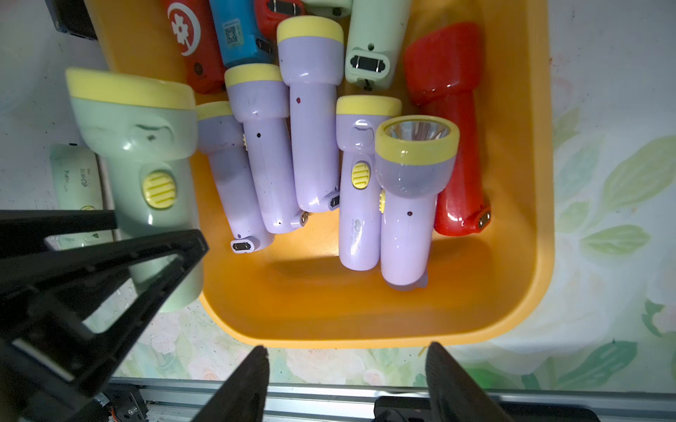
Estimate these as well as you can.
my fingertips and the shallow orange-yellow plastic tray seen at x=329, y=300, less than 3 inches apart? no
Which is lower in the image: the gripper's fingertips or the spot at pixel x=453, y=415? the spot at pixel x=453, y=415
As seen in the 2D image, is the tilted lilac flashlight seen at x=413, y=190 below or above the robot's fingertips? above
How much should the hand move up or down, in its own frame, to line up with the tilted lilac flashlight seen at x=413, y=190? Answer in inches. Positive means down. -1.6
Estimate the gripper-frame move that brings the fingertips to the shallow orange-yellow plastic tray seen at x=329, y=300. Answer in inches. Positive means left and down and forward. 0.5, 2.6, 3.8
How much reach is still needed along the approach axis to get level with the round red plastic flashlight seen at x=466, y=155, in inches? 3.6
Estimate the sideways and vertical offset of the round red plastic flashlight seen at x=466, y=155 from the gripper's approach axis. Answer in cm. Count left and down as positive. -8.0, -5.3
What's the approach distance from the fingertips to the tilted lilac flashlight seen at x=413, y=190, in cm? 6.4
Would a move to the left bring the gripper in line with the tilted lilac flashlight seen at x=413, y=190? no
